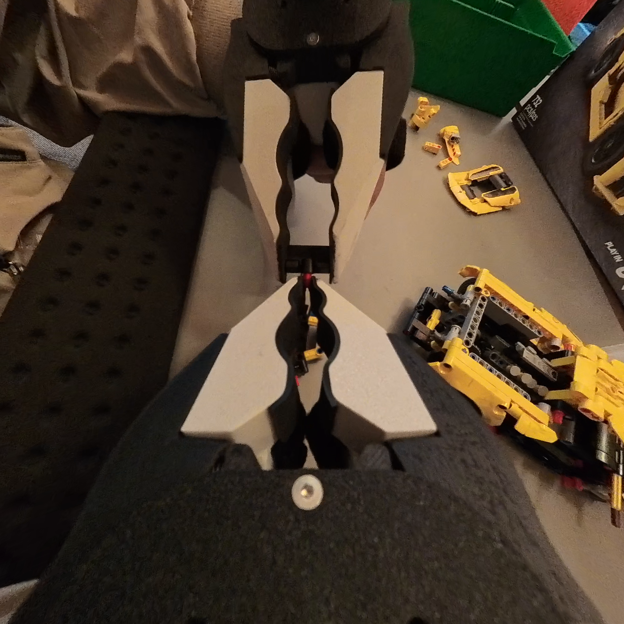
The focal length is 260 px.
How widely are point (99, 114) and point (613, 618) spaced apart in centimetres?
58.4

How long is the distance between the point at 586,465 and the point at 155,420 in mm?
316

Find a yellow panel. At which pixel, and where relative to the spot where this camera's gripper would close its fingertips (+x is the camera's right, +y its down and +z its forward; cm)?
(483, 189), offset (24.1, -15.7, 21.5)

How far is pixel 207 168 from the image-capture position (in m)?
0.251

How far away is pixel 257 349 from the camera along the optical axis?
0.293 ft

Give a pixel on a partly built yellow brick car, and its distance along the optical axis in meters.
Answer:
(506,364), 0.213 meters

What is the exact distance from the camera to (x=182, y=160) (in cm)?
23.9

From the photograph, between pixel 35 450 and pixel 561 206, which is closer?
pixel 35 450

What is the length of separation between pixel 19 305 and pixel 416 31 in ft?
1.786

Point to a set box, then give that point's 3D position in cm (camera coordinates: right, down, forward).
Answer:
(591, 152), at (38.7, -22.2, 36.3)

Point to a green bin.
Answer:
[473, 50]

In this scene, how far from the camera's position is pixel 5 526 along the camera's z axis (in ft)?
0.415

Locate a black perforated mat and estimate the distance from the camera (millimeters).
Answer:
(84,270), 181 millimeters

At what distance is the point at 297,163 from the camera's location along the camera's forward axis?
0.177 metres

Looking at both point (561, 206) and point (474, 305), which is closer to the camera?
point (474, 305)

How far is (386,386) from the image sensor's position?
7.6 cm

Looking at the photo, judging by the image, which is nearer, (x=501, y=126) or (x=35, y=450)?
(x=35, y=450)

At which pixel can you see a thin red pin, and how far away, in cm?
(306,278), 14.0 cm

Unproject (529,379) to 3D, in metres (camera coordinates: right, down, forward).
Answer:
(0.169, 0.052, 0.203)

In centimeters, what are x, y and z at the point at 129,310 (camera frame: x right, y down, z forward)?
(-12.4, -0.1, 17.8)

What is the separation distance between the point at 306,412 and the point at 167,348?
0.111 metres

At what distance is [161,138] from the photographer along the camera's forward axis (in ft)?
0.790

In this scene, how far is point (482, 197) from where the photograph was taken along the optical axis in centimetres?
34.8
